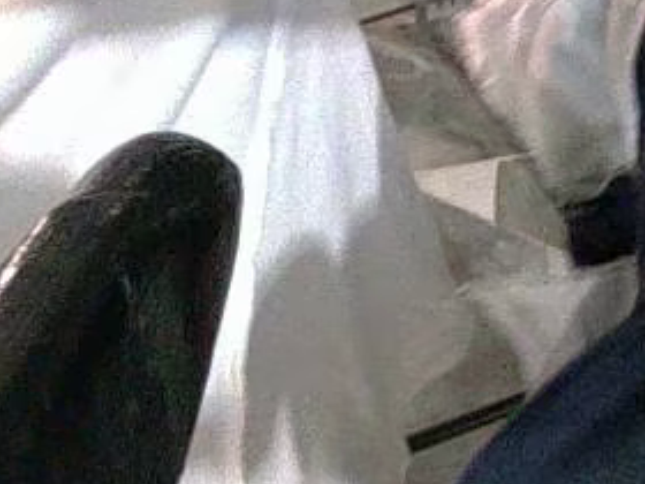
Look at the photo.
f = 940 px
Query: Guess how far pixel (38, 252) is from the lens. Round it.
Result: Somewhere near 7 cm.
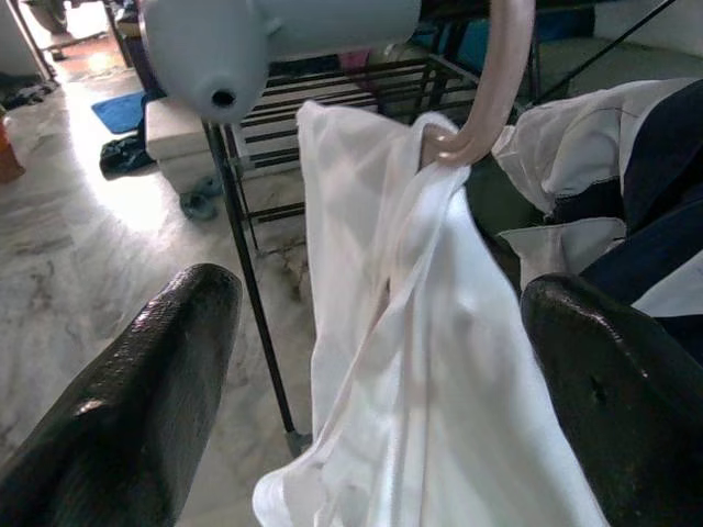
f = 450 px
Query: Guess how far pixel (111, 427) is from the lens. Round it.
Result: Somewhere near 6 cm.
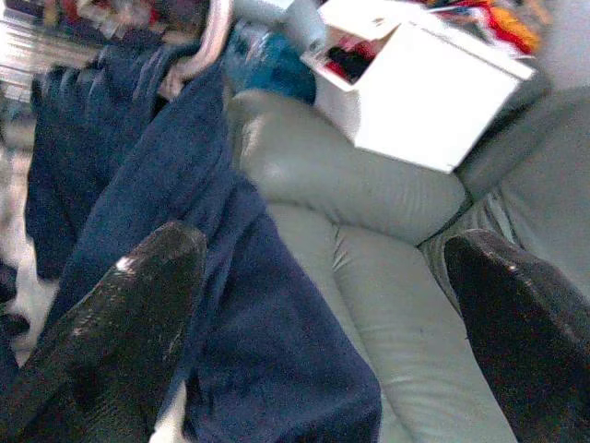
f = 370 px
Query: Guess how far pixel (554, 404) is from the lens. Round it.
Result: Somewhere near 6 cm.
